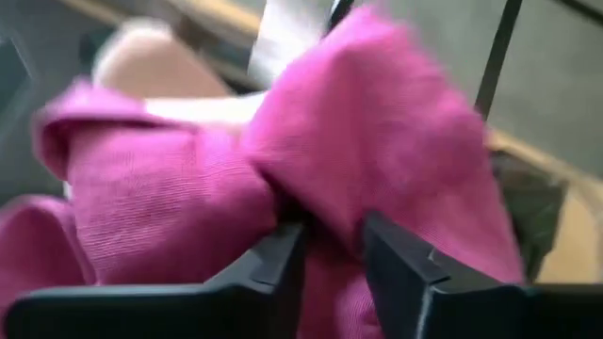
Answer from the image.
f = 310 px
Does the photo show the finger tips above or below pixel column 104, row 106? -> below
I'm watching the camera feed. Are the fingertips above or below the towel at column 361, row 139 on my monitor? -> below
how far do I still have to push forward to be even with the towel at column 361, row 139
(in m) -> 0.014 metres
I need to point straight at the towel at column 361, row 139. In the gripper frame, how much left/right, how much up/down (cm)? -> 1.0 centimetres to the right, then 2.7 centimetres up
